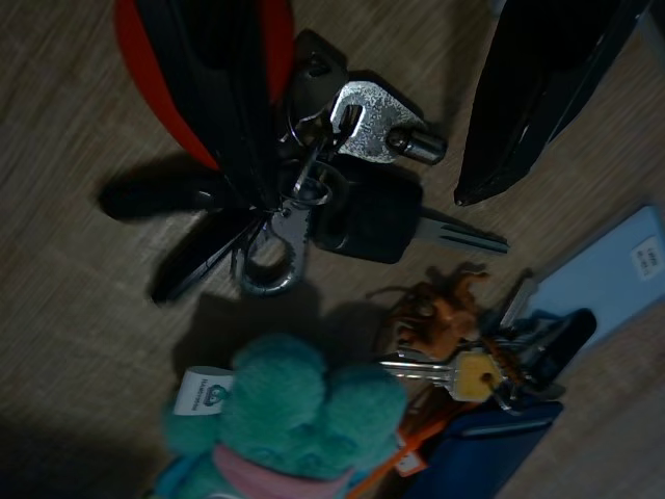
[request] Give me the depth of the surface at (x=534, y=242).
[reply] 167 millimetres
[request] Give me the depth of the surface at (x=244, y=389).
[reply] 126 millimetres
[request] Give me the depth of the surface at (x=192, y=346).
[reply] 153 millimetres
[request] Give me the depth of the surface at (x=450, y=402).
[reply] 183 millimetres
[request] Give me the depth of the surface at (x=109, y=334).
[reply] 143 millimetres
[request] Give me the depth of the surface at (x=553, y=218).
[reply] 164 millimetres
